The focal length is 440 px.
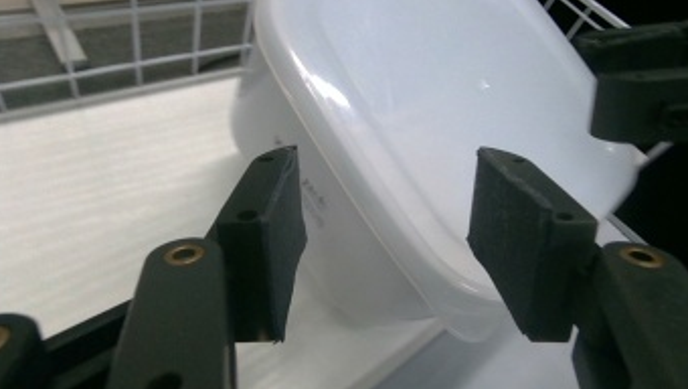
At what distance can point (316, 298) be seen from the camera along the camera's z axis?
14.25 inches

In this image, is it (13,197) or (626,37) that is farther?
(13,197)

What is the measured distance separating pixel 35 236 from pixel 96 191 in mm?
56

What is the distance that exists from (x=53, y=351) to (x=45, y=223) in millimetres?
337

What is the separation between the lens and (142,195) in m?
0.386

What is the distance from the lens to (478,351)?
15.32 inches

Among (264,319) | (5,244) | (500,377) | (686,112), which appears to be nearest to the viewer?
(264,319)

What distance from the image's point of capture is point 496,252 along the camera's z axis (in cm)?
10.1

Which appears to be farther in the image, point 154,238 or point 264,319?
point 154,238

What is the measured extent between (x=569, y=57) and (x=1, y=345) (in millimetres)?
327

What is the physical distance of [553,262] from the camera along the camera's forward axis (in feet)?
0.264

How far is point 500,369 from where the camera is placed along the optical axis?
1.261ft

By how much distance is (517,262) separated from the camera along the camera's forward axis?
0.295ft

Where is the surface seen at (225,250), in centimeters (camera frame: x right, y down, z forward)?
(-2.2, 1.0, 8.2)

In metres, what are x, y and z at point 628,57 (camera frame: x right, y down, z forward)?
(0.119, -0.057, 0.178)

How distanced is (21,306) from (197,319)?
32.4 cm

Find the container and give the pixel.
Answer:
(415, 104)

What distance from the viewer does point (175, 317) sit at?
0.063 m
